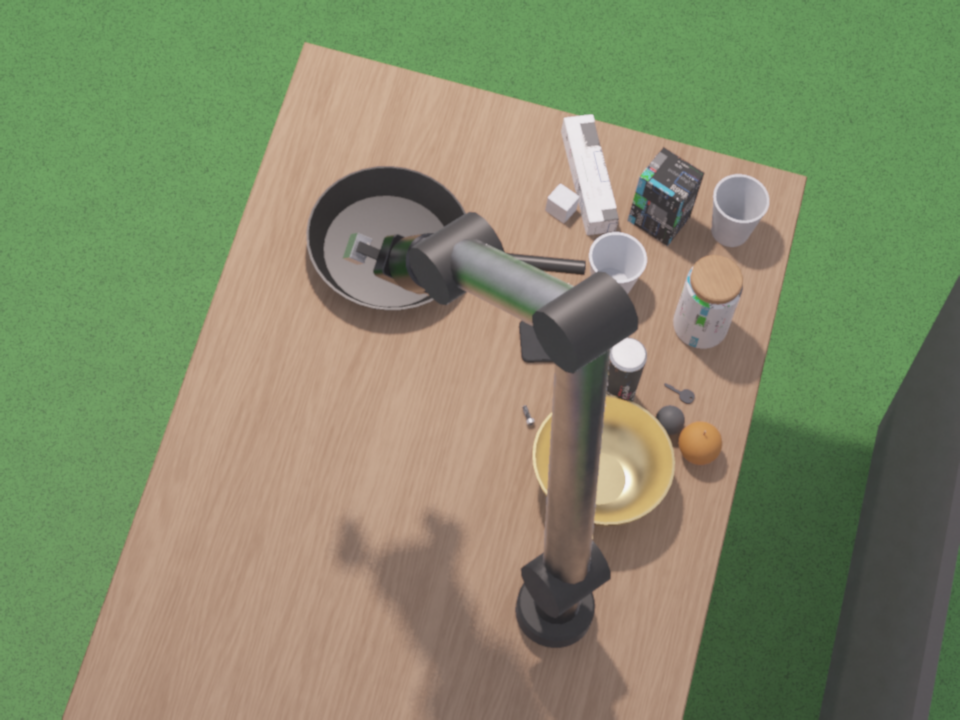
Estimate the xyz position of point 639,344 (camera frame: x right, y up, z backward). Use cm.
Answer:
(22.1, 2.1, -338.5)

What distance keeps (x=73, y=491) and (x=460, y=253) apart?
1436 millimetres

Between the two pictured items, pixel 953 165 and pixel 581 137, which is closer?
pixel 581 137

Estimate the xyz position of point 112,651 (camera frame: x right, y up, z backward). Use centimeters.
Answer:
(-48.9, -38.8, -325.3)

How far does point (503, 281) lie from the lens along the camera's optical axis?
9.241 ft

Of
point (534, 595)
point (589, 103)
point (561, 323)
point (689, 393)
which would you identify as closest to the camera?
point (561, 323)

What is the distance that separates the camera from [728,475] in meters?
3.454

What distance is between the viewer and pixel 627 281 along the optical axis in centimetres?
349.1

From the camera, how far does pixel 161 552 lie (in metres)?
3.324

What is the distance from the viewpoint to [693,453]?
134.53 inches

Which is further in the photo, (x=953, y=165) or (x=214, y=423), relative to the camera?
(x=953, y=165)

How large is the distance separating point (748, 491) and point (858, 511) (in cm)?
19.4

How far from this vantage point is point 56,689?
3971 millimetres

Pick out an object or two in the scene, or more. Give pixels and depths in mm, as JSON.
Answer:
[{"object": "jar", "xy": [708, 301], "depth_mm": 3423}]

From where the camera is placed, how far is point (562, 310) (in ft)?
8.802

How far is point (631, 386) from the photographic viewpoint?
3414mm

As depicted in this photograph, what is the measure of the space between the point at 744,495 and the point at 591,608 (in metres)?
0.991

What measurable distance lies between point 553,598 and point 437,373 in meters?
0.459
